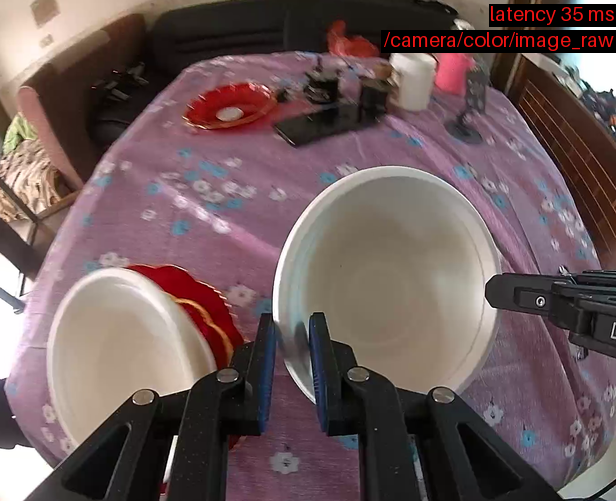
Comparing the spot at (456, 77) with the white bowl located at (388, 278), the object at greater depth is the spot at (456, 77).
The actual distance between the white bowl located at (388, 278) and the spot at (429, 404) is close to 0.108 m.
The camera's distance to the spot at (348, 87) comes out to 0.493 m.
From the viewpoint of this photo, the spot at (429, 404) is 0.067 m away.
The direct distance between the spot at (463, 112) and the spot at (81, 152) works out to 1.579 m.
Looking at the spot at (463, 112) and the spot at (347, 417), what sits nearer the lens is the spot at (347, 417).
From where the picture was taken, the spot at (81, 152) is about 0.994 m away.
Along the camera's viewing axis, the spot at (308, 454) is 0.185 m out.
